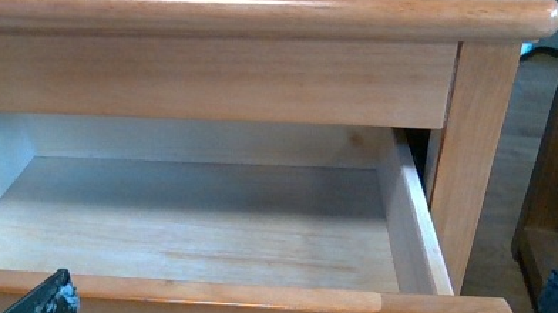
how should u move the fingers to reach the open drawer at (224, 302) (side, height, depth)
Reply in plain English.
2.0 centimeters left, 10.7 centimeters down and 10.5 centimeters forward.
